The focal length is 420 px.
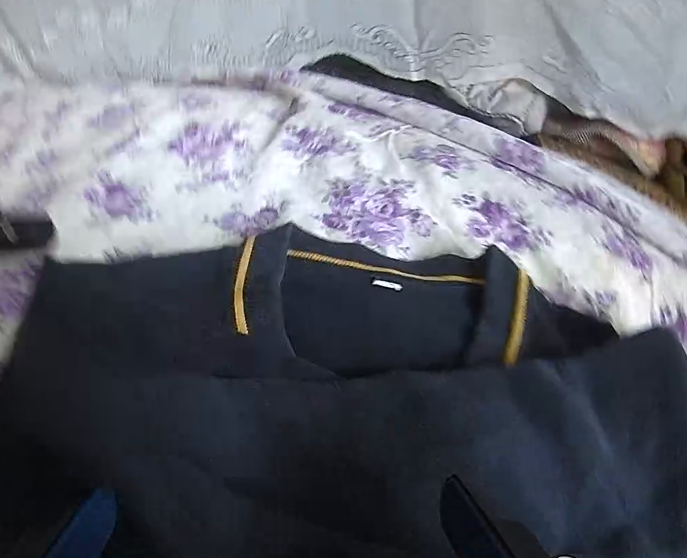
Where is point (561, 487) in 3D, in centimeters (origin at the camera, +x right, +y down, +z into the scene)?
(9.2, 7.8, 13.9)

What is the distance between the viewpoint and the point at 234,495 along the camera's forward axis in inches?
4.83

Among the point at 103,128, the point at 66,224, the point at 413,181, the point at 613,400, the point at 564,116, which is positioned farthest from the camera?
the point at 564,116

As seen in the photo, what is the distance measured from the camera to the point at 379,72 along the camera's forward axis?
1.600 ft

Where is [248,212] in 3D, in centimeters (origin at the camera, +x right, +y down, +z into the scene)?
(-6.3, -4.7, 28.2)

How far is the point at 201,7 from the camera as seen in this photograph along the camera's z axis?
0.478 metres

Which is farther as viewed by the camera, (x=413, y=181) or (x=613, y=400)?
(x=413, y=181)

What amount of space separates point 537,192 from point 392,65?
0.915 ft

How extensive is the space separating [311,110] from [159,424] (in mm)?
311

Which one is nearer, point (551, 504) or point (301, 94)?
point (551, 504)

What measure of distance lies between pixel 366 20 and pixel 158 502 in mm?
528

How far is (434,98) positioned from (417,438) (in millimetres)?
435

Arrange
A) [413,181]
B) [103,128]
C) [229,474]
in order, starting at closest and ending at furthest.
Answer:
1. [229,474]
2. [413,181]
3. [103,128]

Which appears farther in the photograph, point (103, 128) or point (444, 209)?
point (103, 128)

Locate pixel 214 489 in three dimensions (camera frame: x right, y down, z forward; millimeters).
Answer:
(-43, 70, 123)

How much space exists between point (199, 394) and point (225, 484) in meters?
0.041

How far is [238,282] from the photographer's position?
21.6cm

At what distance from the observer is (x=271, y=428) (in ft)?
0.482

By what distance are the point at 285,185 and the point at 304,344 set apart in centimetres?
14.7

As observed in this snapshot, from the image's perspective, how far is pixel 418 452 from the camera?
0.470 feet

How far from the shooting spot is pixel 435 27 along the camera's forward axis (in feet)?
1.391

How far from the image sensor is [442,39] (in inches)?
16.86

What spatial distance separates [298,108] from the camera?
0.375m
